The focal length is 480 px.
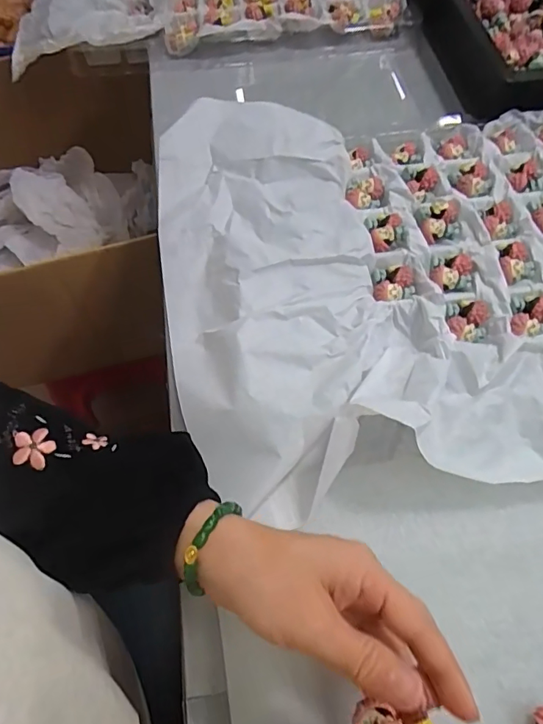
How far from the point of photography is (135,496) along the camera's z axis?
0.272m

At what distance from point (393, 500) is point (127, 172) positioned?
0.729 m

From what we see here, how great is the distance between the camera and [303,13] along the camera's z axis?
1.832ft

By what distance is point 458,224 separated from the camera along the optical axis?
0.407 m

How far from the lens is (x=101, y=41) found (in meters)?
0.523

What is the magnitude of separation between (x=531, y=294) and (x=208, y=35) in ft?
1.451

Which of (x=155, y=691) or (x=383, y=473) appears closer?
(x=383, y=473)

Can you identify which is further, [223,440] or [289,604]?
[223,440]

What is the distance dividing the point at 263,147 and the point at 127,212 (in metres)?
0.372

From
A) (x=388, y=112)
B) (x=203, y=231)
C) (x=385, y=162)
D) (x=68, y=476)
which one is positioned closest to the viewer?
(x=68, y=476)

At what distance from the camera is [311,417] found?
31.8cm

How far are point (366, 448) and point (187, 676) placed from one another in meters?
0.181

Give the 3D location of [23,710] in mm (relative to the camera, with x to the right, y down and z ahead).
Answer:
(-101, 142, 187)

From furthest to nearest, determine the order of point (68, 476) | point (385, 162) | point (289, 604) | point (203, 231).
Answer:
point (385, 162) > point (203, 231) > point (68, 476) > point (289, 604)

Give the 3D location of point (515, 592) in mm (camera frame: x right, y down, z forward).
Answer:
(148, 141, 302)

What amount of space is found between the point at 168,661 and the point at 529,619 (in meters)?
0.316

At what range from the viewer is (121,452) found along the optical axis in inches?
10.67

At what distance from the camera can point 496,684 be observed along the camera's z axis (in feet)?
0.917

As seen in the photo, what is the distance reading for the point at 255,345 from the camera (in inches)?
13.33

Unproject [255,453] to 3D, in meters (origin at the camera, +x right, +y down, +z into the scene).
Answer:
(-0.011, 0.058, 0.304)

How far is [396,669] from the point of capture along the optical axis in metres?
0.204

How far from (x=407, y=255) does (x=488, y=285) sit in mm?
64

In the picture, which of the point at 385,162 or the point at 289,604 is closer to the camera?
the point at 289,604
